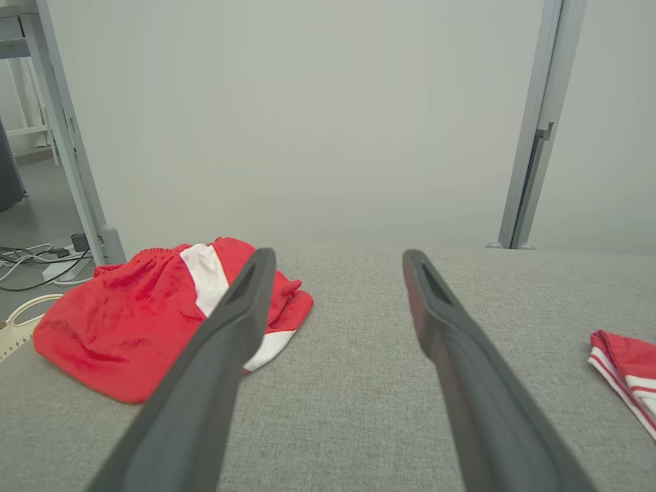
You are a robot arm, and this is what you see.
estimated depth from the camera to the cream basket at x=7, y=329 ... 705 millimeters
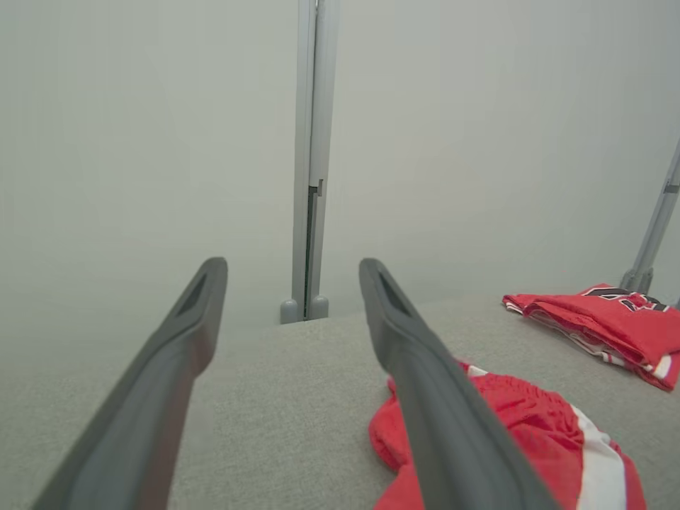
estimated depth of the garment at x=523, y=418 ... 238 millimeters
